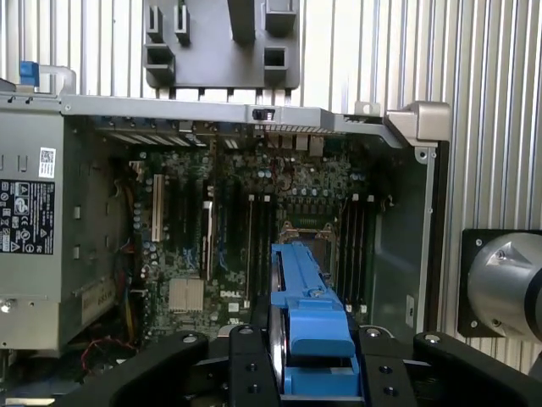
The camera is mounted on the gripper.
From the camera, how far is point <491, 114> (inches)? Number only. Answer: 18.8
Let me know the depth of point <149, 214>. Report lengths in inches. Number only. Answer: 17.4
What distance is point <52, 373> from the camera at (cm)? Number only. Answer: 34.7
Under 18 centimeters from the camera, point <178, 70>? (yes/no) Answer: No.
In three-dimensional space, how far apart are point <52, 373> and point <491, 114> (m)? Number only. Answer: 0.642
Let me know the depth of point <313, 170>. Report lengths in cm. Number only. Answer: 44.9
